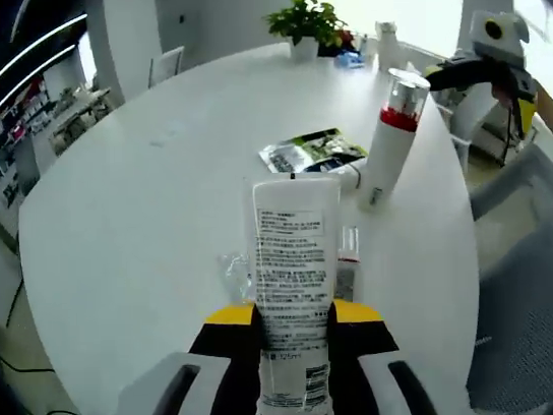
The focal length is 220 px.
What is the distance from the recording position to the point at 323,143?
1.116 feet

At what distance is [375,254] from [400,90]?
168 millimetres

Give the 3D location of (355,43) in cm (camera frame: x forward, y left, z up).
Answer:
(115.0, -55.9, 120.3)

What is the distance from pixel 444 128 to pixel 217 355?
0.64 meters

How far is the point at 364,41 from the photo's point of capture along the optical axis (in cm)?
113.8

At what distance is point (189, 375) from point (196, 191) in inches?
10.40

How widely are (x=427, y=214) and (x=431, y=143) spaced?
22.3cm

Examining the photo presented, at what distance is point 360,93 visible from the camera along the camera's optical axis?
21.00 inches

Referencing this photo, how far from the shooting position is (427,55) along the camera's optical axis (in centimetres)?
135.9

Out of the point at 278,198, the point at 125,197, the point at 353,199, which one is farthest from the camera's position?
the point at 125,197

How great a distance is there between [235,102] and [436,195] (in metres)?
0.49

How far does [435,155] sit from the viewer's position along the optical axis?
0.33 metres

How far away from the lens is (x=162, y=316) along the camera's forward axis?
176mm

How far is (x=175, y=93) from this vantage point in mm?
633

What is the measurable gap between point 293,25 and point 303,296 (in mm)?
1079

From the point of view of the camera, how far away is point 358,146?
1.106 ft

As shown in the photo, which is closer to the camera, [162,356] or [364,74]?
[162,356]

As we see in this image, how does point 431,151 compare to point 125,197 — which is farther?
point 431,151

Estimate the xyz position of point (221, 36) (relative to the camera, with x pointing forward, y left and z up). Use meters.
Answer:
(1.965, 0.705, 2.115)

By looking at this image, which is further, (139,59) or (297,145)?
(139,59)

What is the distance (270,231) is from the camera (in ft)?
0.34

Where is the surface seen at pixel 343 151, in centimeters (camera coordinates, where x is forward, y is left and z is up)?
(32.7, -10.7, 9.1)

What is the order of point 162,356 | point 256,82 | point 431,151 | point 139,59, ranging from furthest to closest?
point 139,59 > point 256,82 > point 431,151 > point 162,356
